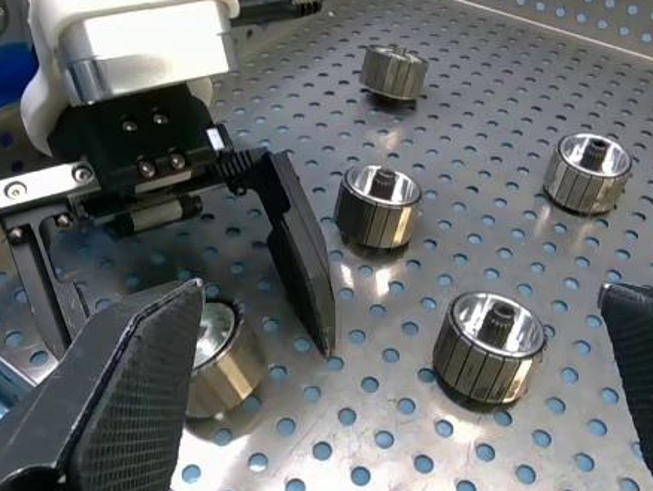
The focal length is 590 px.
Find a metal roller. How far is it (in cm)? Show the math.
Pixel: (491, 343)
Endpoints: (440, 333), (535, 369)
Apparent size = √((535 − 440)² + (369 − 333)²) = 102 px
Physical size ≈ 3.4 cm
Distance from the camera = focal length × physical size ÷ apparent size = 590 × 3.4 ÷ 102 = 19.7 cm
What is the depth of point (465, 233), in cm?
27.2
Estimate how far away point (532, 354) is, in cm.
19.5
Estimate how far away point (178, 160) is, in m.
0.194
